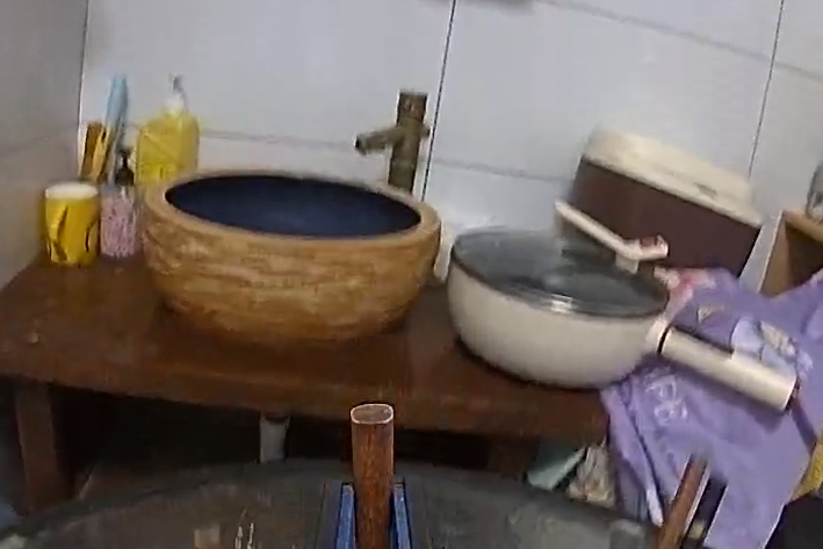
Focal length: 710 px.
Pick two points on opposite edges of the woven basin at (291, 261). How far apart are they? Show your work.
Physical size ≈ 35.3 cm
Opposite edges: (141, 243), (431, 275)
Size in pixels = √((431 - 141)² + (275 - 243)²) = 292 px
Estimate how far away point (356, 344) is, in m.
0.876
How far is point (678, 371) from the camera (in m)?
0.810
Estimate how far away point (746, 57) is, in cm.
109.3
